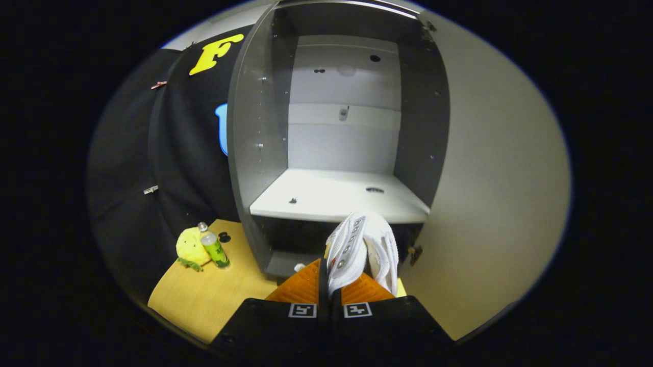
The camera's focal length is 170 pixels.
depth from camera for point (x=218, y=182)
Maybe 22.9 inches.

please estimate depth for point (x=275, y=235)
Depth: 16.1 inches.

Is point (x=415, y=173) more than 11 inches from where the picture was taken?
Yep

